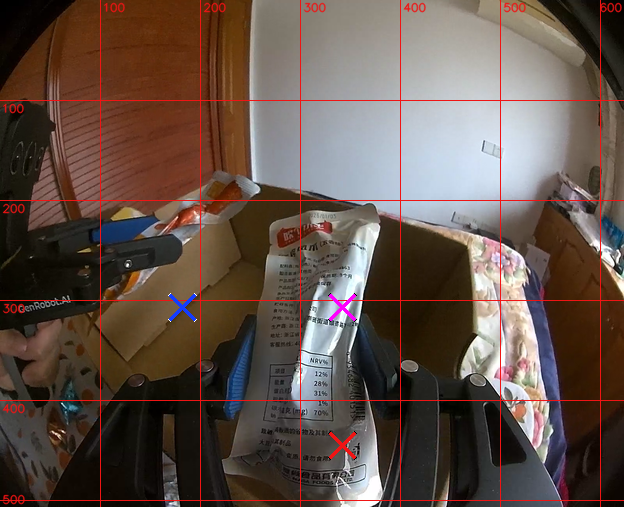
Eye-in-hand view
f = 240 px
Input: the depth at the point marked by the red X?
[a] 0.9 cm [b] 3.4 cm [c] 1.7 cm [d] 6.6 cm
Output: d
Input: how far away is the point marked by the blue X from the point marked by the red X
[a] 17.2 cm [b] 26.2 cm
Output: b
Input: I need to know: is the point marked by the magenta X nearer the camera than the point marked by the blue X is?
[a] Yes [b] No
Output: a
